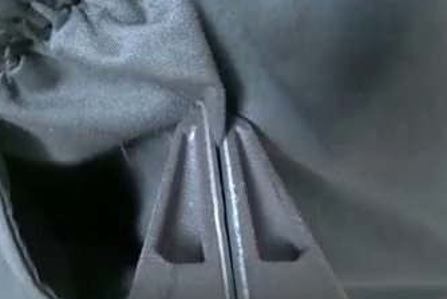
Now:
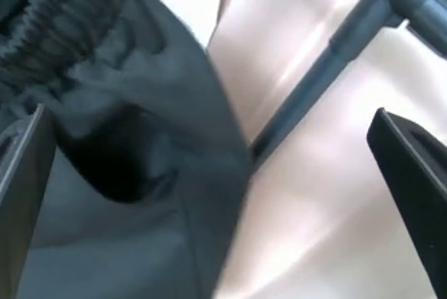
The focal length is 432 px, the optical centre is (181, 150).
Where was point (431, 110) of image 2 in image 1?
out of view
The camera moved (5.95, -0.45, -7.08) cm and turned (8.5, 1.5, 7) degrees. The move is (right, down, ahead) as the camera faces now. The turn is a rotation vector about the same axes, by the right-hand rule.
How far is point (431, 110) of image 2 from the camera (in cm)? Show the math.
Match in image 1: out of view, so can't triangulate
Estimated depth: about 44.0 cm
